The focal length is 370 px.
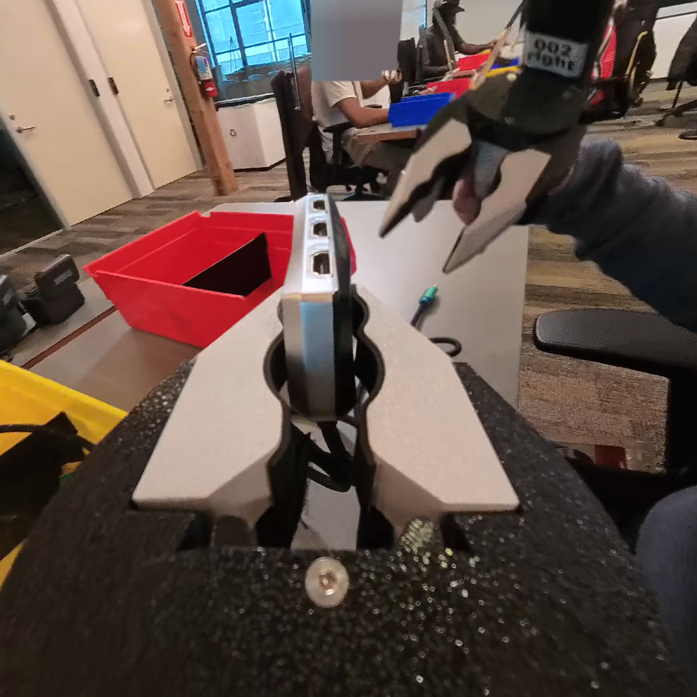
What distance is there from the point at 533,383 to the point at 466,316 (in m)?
0.999

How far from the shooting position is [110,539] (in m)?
0.057

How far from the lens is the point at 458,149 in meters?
0.255

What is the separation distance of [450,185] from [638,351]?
0.905 ft

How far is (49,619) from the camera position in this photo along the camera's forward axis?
49 mm

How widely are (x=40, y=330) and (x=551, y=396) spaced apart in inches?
53.49

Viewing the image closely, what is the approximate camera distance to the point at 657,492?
1.317 feet

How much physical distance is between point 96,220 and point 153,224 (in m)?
0.943

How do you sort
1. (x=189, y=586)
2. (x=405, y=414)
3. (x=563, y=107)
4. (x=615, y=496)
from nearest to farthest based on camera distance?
(x=189, y=586) < (x=405, y=414) < (x=563, y=107) < (x=615, y=496)

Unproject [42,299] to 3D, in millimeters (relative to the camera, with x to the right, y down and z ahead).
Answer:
(-459, -76, 517)

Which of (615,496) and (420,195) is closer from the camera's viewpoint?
(420,195)

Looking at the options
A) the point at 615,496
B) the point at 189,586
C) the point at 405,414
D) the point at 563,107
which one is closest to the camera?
the point at 189,586

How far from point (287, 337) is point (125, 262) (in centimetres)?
51.9

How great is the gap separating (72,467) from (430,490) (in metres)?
0.327

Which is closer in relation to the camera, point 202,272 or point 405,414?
point 405,414

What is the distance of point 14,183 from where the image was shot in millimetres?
3063

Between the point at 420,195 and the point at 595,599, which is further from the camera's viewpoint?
the point at 420,195

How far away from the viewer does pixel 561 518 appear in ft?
0.216

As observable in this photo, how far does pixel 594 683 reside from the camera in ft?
0.151

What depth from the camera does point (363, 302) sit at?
11.9 centimetres

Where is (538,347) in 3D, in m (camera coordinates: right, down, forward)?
(0.215, -0.004, 0.441)

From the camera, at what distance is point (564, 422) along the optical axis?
118.1 cm

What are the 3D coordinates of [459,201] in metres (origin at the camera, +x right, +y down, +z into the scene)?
(0.092, -0.126, 0.312)
